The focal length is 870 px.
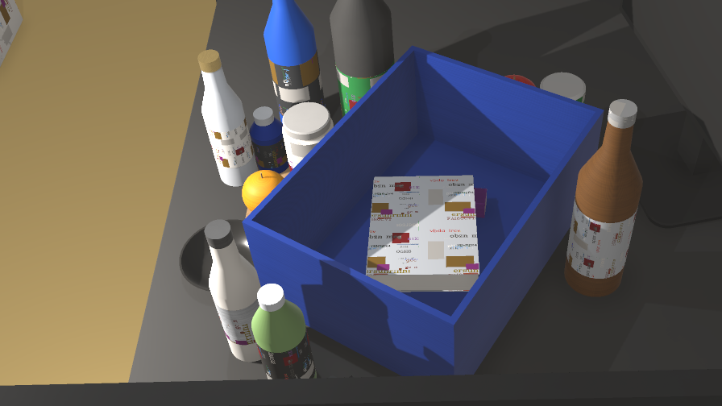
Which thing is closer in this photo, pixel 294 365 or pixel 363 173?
pixel 294 365

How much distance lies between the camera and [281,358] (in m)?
1.020

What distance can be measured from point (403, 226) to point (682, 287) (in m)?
0.380

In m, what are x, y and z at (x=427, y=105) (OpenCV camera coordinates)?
(0.103, -0.151, 1.338)

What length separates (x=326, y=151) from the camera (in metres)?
1.168

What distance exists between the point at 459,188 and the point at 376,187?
0.117 metres

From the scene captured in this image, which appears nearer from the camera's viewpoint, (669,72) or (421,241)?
(421,241)

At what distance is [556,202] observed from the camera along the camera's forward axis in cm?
112.3

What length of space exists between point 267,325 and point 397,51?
71.6 centimetres

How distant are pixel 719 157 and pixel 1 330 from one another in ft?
5.632

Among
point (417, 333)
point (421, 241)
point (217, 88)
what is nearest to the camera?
point (417, 333)

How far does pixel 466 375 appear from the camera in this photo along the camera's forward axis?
1.945 feet

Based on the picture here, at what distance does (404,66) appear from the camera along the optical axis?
4.166 feet

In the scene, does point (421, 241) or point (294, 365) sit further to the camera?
point (421, 241)

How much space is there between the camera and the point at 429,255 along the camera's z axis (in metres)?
1.111

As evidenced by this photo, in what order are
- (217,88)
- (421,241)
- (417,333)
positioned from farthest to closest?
(217,88)
(421,241)
(417,333)

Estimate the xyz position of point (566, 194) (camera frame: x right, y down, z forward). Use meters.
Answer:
(0.274, -0.011, 1.155)

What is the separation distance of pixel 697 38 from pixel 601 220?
1.029 feet

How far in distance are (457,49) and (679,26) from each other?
43.0 cm

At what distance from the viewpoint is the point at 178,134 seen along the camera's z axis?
8.434 feet

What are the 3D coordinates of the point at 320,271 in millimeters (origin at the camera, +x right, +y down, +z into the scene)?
(-49, 83, 1040)

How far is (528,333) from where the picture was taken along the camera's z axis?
112.8cm

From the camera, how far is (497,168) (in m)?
1.329
